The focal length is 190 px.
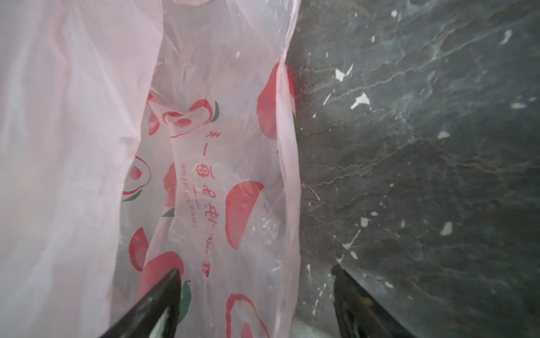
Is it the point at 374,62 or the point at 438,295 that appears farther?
the point at 374,62

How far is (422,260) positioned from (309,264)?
64 millimetres

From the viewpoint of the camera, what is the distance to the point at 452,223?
0.095m

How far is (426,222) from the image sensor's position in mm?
100

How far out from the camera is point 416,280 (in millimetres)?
100

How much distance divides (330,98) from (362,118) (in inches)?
1.07

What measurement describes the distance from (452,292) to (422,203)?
0.040 meters

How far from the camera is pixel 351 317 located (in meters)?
0.080

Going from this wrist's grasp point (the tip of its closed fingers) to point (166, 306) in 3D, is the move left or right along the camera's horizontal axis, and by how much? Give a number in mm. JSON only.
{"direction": "left", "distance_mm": 40}

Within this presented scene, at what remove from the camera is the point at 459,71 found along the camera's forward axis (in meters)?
0.099

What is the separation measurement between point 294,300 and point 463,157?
0.417ft

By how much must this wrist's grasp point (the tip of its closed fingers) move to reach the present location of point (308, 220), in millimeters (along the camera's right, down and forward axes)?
(34, -16, 42)

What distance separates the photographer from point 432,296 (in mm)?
96

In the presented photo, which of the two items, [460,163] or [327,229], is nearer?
[460,163]

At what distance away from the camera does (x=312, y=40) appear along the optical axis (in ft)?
0.488

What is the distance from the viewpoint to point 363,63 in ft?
0.413

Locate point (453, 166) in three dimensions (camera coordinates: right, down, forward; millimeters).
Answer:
(99, -1, 96)

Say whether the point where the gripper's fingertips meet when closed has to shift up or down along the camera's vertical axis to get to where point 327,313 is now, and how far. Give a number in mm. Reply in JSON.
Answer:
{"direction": "down", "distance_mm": 38}

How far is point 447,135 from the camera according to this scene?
3.90 inches

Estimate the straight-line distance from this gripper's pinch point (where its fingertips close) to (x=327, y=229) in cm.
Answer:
5.8

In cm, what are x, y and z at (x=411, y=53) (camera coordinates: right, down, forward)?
(8.9, -6.4, 11.1)

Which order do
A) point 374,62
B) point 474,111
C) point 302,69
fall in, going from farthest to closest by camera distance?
point 302,69, point 374,62, point 474,111

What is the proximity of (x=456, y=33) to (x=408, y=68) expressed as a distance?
0.023m

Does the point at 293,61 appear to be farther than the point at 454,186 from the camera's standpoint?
Yes

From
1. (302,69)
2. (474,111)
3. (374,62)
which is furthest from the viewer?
(302,69)

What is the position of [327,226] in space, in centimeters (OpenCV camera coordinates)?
(4.6, 3.6, 12.9)

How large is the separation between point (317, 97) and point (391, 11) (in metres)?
0.063
